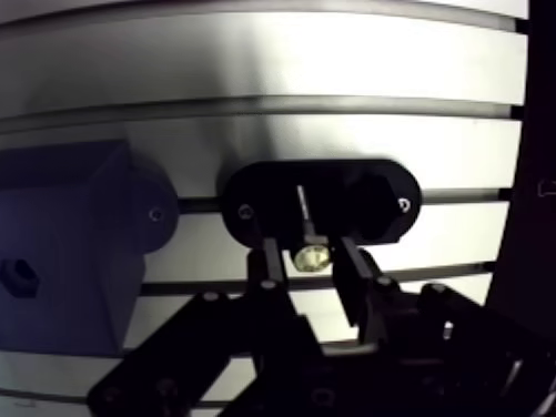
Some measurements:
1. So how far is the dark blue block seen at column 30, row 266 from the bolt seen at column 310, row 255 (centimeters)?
The distance is about 11.2 centimeters.
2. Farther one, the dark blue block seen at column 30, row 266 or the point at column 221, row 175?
The point at column 221, row 175 is deeper.
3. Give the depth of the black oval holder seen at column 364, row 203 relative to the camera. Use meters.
It's roughly 0.197 meters from the lens.
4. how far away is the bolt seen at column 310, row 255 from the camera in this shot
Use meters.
The camera is 0.176 meters from the bolt seen at column 310, row 255.
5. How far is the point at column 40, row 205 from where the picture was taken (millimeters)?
It's 133 millimeters away.
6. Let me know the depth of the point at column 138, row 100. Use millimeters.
Roughly 189 millimeters from the viewpoint.
